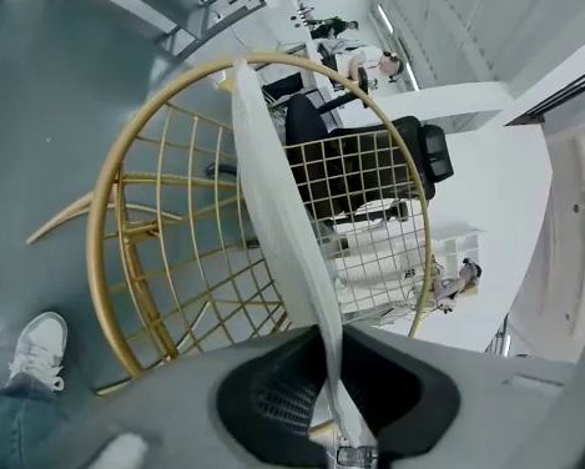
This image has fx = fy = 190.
What's the distance between pixel (493, 247) and pixel (342, 69)? [m]

roughly 2.91 m

dist pixel (348, 308) to pixel (447, 122)? [m]

roughly 3.91 m

in the picture how much farther away pixel (454, 313) is than pixel (482, 124)
[m]

roughly 0.59 m

What depth would a depth sensor at the camera report for pixel (342, 69)? [m]

roughly 1.33 m

